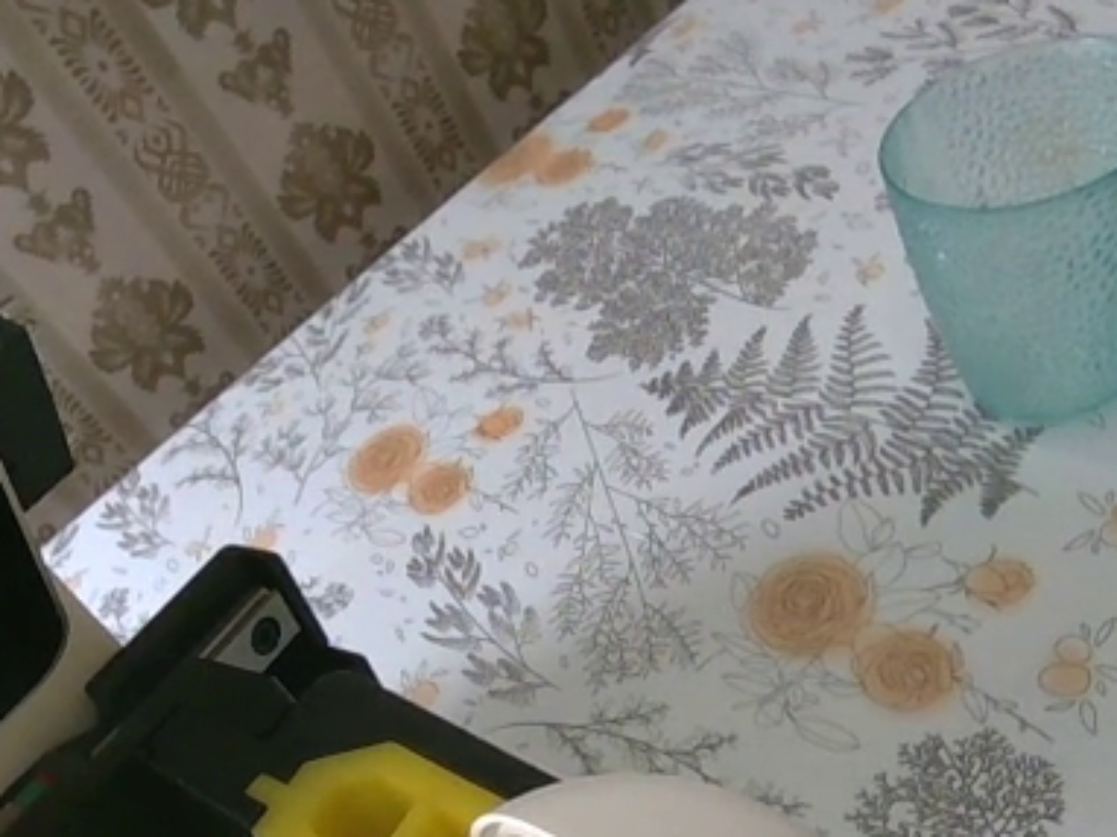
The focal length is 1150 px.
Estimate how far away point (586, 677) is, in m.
0.390
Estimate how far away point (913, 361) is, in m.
0.411
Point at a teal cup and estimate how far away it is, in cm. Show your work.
Position in the image: (1033, 165)
Opposite edges: (1032, 45), (1032, 422)
Span in the image = 422 - 45 = 377 px
Physical span ~ 11.2 cm
Distance = focal length * physical span / span in the image = 1150 * 11.2 / 377 = 34.2 cm
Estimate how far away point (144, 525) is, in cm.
56.8
